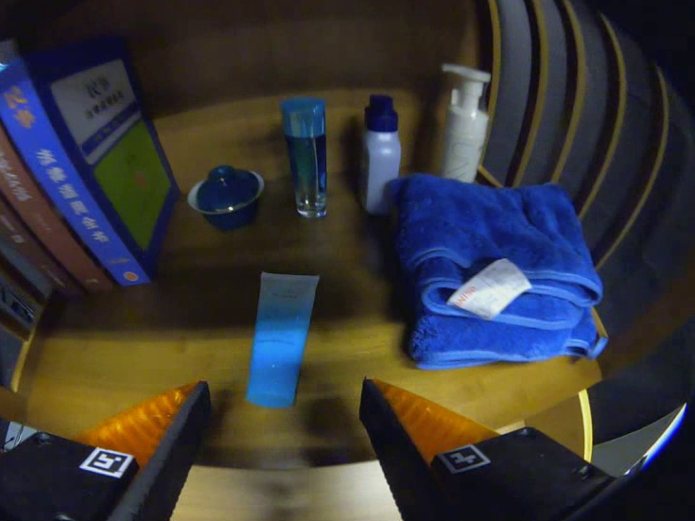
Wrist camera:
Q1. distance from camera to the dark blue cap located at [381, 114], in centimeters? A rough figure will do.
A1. Approximately 24 centimetres

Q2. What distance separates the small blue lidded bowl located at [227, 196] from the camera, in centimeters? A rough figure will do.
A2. Approximately 26 centimetres

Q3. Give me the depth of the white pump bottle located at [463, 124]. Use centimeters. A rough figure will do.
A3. Approximately 25 centimetres

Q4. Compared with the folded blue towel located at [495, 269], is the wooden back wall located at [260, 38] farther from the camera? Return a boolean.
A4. True

